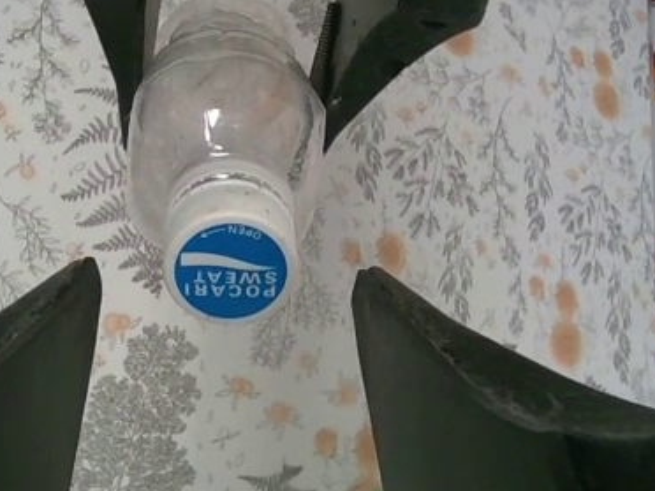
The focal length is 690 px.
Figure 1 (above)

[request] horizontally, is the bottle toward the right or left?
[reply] left
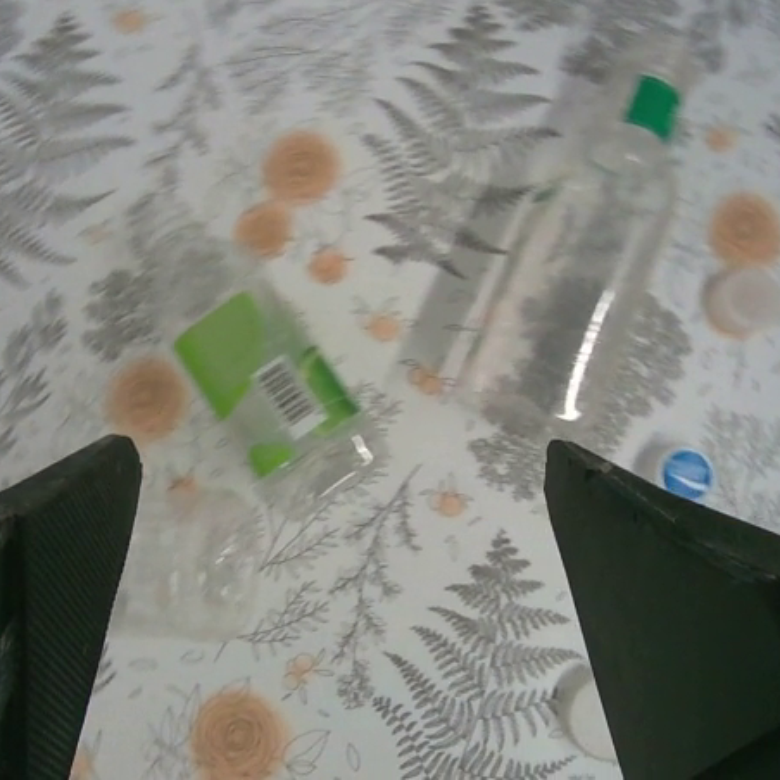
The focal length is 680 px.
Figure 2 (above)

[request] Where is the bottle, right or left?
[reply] right
